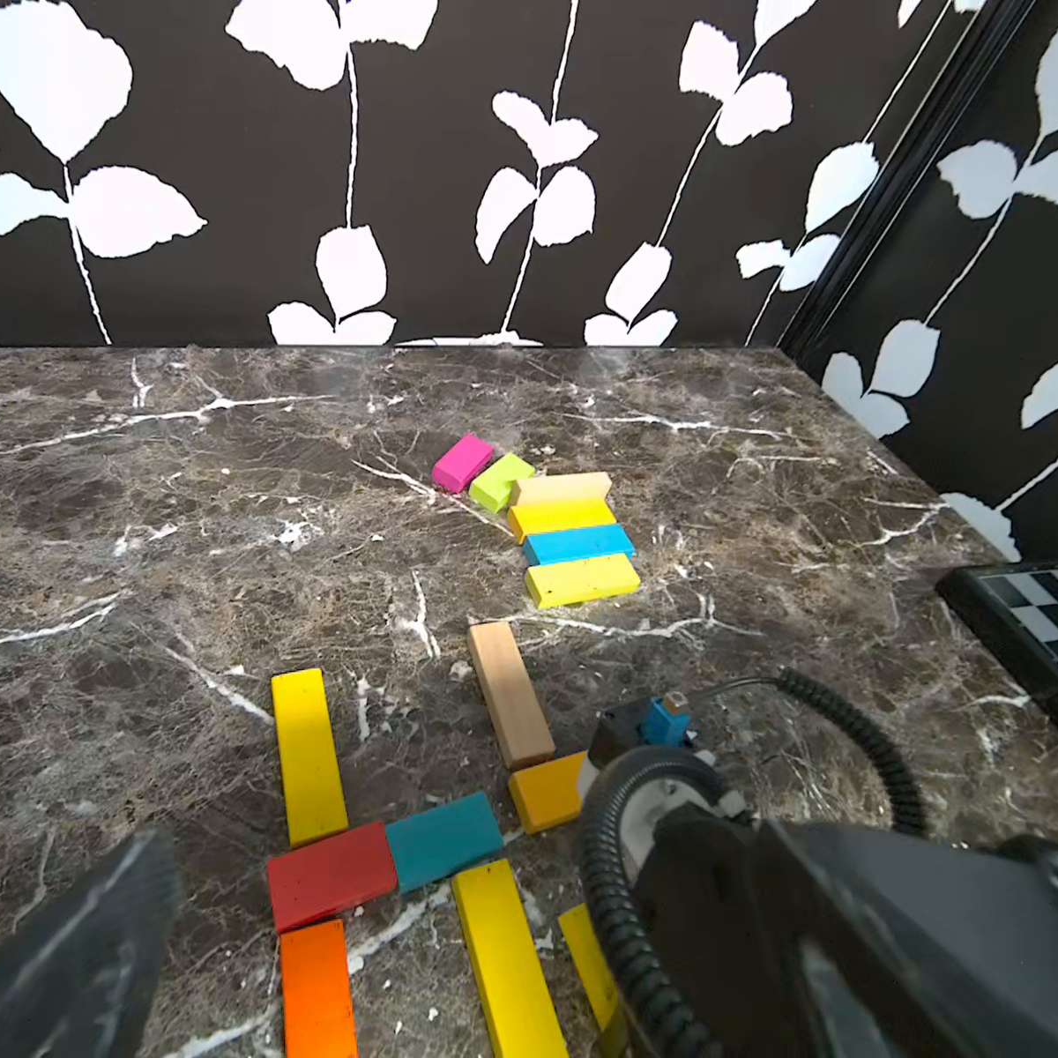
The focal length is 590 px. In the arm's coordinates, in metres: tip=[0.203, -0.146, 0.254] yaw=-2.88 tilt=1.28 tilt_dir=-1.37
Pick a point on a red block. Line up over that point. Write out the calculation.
Red block: pixel (338, 872)
Where the gripper would land: (345, 1057)
Gap right in the picture ≈ -0.013 m
Gap up in the picture ≈ 0.064 m
Picture right, in the arm's axes = (cos(yaw), sin(yaw)) = (cos(-2.88), sin(-2.88)) = (-0.966, -0.259)
Picture up, in the arm's axes = (-sin(yaw), cos(yaw)) = (0.259, -0.966)
Move = gap right × picture right + gap up × picture up = -0.013 × (-0.966, -0.259) + 0.064 × (0.259, -0.966) = (0.029, -0.058) m
Target = tip + move = (0.203, -0.146) + (0.029, -0.058) = (0.232, -0.204) m
Distance to move = √(0.029² + (-0.058)²) = 0.065 m
Lined up before moving (within 0.02 m)? 0.065 ≥ 0.02, so no
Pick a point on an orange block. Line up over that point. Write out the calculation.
Orange block: pixel (320, 1011)
Where the gripper would land: (345, 1057)
Gap right in the picture ≈ -0.013 m
Gap up in the picture ≈ 0.013 m
Picture right, in the arm's axes = (cos(yaw), sin(yaw)) = (cos(-2.88), sin(-2.88)) = (-0.966, -0.259)
Picture up, in the arm's axes = (-sin(yaw), cos(yaw)) = (0.259, -0.966)
Move = gap right × picture right + gap up × picture up = -0.013 × (-0.966, -0.259) + 0.013 × (0.259, -0.966) = (0.016, -0.009) m
Target = tip + move = (0.203, -0.146) + (0.016, -0.009) = (0.219, -0.155) m
Distance to move = √(0.016² + (-0.009)²) = 0.018 m
Lined up before moving (within 0.02 m)? 0.018 < 0.02, so yes
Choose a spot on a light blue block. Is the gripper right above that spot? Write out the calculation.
Light blue block: pixel (437, 843)
Where the gripper would land: (345, 1057)
Gap right in the picture ≈ 0.037 m
Gap up in the picture ≈ 0.079 m
Picture right, in the arm's axes = (cos(yaw), sin(yaw)) = (cos(-2.88), sin(-2.88)) = (-0.966, -0.259)
Picture up, in the arm's axes = (-sin(yaw), cos(yaw)) = (0.259, -0.966)
Move = gap right × picture right + gap up × picture up = 0.037 × (-0.966, -0.259) + 0.079 × (0.259, -0.966) = (-0.015, -0.086) m
Target = tip + move = (0.203, -0.146) + (-0.015, -0.086) = (0.188, -0.232) m
Distance to move = √((-0.015)² + (-0.086)²) = 0.087 m
Lined up (within 0.02 m)? 0.087 ≥ 0.02, so no
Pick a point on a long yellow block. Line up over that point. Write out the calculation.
Long yellow block: pixel (484, 883)
Where the gripper would land: (345, 1057)
Gap right in the picture ≈ 0.061 m
Gap up in the picture ≈ 0.063 m
Picture right, in the arm's axes = (cos(yaw), sin(yaw)) = (cos(-2.88), sin(-2.88)) = (-0.966, -0.259)
Picture up, in the arm's axes = (-sin(yaw), cos(yaw)) = (0.259, -0.966)
Move = gap right × picture right + gap up × picture up = 0.061 × (-0.966, -0.259) + 0.063 × (0.259, -0.966) = (-0.043, -0.077) m
Target = tip + move = (0.203, -0.146) + (-0.043, -0.077) = (0.160, -0.223) m
Distance to move = √((-0.043)² + (-0.077)²) = 0.088 m
Lined up before moving (within 0.02 m)? 0.088 ≥ 0.02, so no
